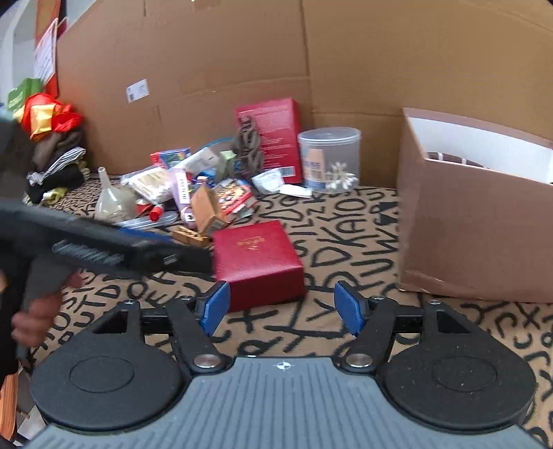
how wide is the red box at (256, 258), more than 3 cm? yep
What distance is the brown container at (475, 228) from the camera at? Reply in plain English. Depth: 14.6 cm.
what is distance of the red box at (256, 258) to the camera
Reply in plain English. Approximately 20.4 cm.
